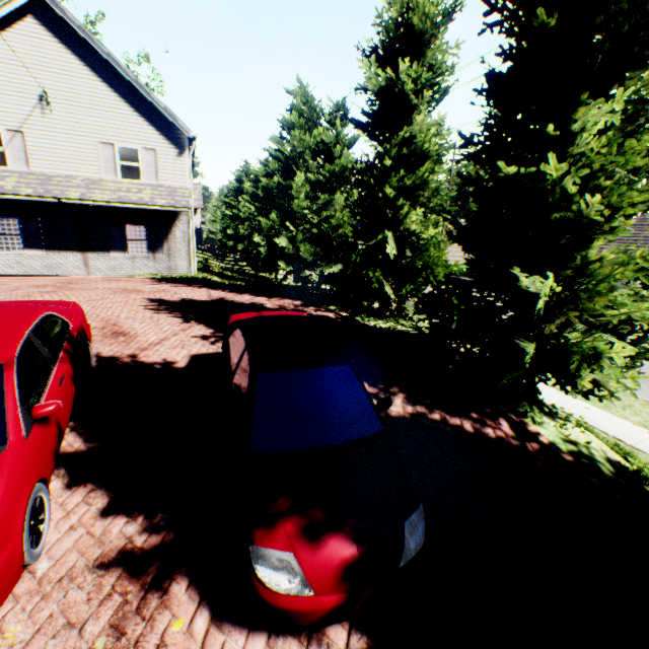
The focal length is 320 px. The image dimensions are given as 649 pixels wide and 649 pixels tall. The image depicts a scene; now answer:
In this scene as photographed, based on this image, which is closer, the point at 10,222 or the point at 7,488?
the point at 7,488

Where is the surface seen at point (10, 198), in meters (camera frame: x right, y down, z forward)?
(-12.66, -5.09, 13.09)

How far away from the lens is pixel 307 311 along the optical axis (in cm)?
1075

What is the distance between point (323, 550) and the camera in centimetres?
277

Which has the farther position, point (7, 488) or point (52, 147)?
point (52, 147)

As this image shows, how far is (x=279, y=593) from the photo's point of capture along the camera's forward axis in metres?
2.66

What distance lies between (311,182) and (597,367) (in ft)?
44.6

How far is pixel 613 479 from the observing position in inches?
204

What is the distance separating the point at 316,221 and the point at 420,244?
23.5 feet

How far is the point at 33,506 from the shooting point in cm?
320

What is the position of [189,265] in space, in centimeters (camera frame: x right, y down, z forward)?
(-730, -320, 1750)

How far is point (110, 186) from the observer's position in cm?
1502

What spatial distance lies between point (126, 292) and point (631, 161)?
13509 mm

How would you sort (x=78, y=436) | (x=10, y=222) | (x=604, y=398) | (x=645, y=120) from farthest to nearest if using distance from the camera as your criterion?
(x=10, y=222) → (x=604, y=398) → (x=645, y=120) → (x=78, y=436)

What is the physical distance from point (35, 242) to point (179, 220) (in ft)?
20.6

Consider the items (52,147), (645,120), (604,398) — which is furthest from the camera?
(52,147)

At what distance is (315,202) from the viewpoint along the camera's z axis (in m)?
15.4

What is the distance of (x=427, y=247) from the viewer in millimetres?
10062

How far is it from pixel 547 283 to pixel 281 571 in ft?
17.9

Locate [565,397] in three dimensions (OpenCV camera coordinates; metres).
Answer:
(6.66, 2.01, 8.98)

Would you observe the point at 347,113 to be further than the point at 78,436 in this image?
Yes

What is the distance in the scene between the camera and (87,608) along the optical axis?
9.50 ft

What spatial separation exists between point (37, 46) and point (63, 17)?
1.58m
